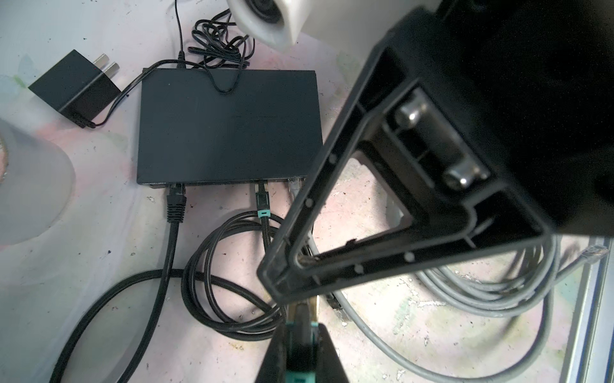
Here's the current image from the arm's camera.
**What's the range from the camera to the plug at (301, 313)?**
About 79 mm

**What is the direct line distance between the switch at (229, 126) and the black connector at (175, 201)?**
About 77 mm

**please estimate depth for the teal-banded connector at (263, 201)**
About 192 mm

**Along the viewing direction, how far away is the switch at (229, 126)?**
About 194 mm

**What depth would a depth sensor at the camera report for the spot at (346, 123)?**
About 62 mm

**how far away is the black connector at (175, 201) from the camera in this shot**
About 183 mm

